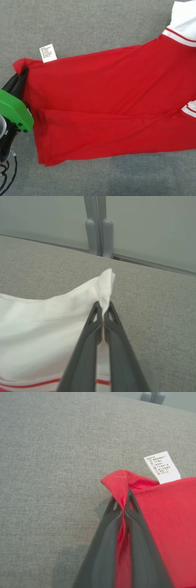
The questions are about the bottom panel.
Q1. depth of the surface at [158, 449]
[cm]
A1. 18.5

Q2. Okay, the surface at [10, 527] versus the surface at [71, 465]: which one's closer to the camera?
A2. surface at [10, 527]

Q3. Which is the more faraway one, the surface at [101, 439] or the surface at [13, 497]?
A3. surface at [101, 439]

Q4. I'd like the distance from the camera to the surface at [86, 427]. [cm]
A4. 19.4

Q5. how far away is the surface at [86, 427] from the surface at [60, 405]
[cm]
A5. 6.4

